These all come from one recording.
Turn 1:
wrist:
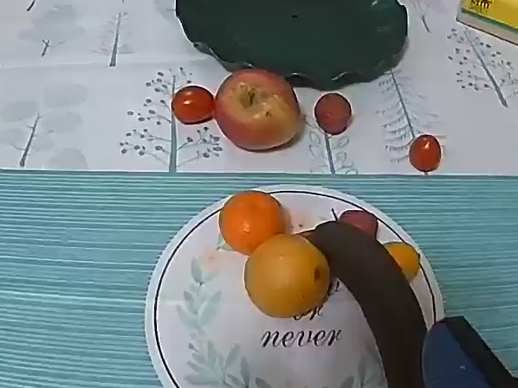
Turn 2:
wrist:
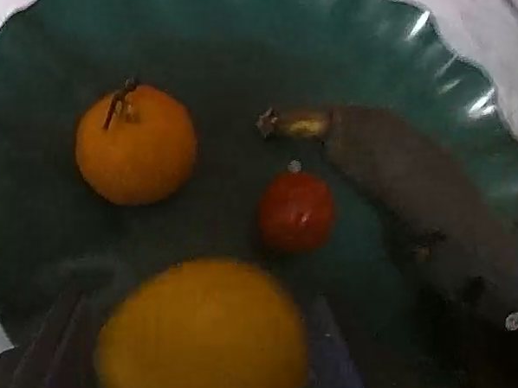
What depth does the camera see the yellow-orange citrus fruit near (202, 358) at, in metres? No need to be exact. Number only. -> 0.10
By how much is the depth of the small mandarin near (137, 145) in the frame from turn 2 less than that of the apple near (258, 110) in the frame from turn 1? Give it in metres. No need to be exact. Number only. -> 0.23
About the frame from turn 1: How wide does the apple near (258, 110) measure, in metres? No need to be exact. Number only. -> 0.07
